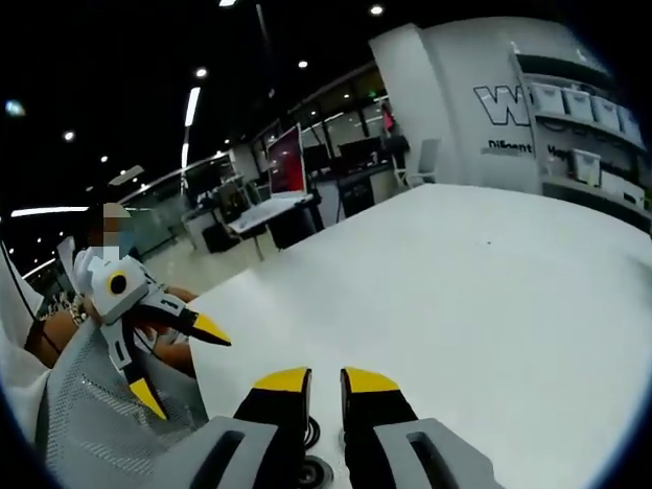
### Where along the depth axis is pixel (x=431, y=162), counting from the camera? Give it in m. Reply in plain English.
Pixel (x=431, y=162) appears at a camera distance of 1.902 m.

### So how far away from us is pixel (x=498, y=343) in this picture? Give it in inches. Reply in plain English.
Measured from the camera, pixel (x=498, y=343) is 7.5 in away.

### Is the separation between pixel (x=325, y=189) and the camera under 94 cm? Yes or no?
No.

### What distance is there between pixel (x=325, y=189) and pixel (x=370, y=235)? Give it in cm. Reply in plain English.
The actual distance between pixel (x=325, y=189) and pixel (x=370, y=235) is close to 164.1 cm.

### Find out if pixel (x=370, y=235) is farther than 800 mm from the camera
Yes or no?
No.

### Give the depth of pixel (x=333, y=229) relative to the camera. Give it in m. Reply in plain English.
Measured from the camera, pixel (x=333, y=229) is 0.717 m away.

